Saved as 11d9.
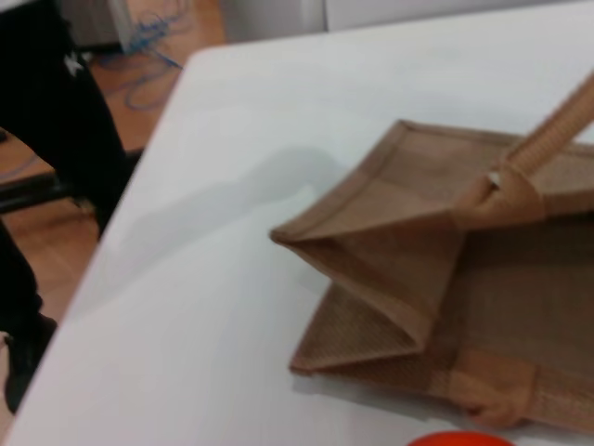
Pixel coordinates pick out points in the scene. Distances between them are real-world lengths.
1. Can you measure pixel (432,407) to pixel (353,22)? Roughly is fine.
0.6 m.
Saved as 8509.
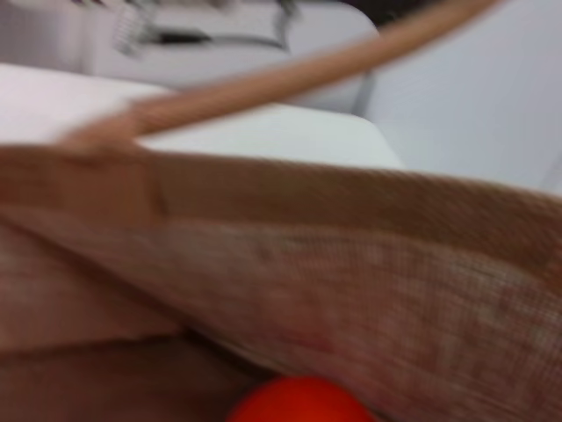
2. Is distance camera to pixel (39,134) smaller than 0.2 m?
No.
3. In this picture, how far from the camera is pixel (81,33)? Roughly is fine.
0.6 m.
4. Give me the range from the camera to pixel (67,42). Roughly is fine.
0.7 m.
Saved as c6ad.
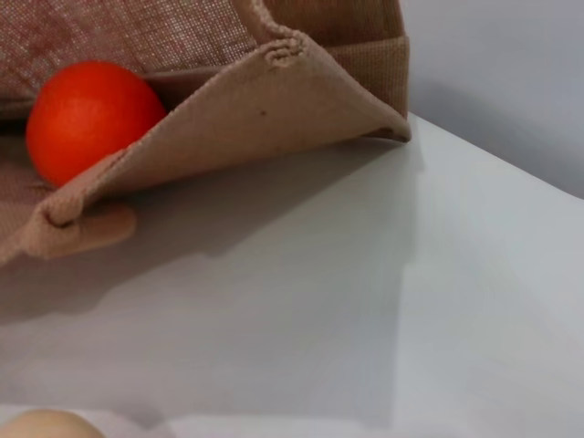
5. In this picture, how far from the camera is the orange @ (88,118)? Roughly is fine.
0.3 m.
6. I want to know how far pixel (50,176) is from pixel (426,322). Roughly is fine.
0.2 m.
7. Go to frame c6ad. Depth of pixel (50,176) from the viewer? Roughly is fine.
0.3 m.
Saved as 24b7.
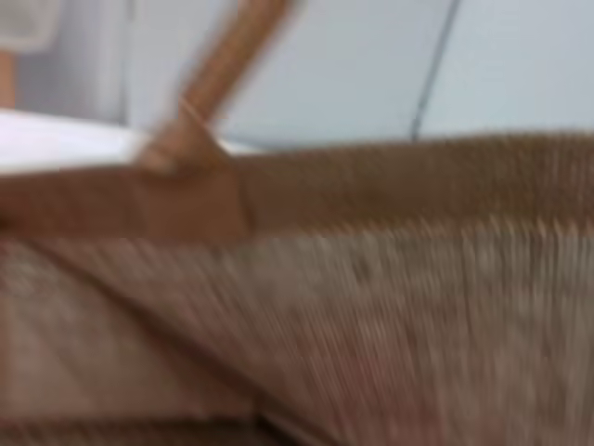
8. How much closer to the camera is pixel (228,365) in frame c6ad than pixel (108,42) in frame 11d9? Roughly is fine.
2.3 m.
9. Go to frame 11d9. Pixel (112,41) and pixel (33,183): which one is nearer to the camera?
Pixel (33,183).
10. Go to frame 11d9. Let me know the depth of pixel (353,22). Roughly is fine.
0.7 m.
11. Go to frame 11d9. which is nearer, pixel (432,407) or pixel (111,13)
Pixel (432,407).
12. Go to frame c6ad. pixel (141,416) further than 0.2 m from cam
Yes.
